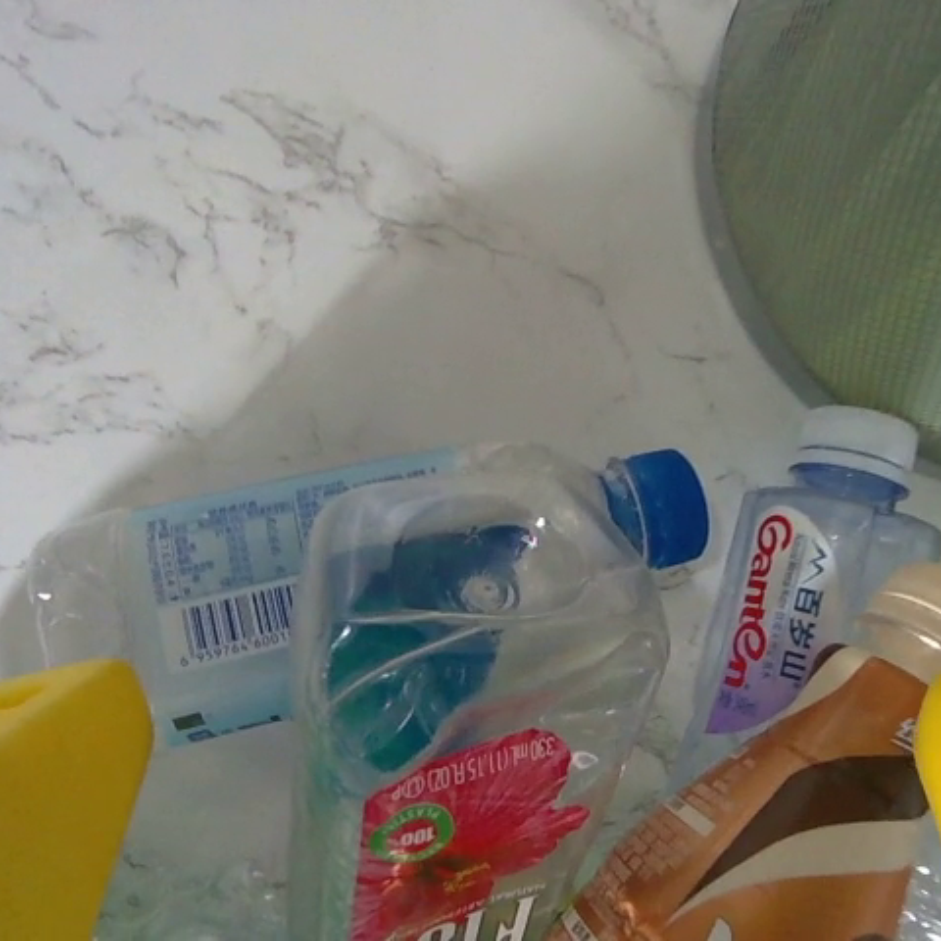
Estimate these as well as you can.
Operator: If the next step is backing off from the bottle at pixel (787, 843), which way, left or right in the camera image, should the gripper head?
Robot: left
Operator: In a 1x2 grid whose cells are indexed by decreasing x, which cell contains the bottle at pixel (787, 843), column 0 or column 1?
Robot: column 0
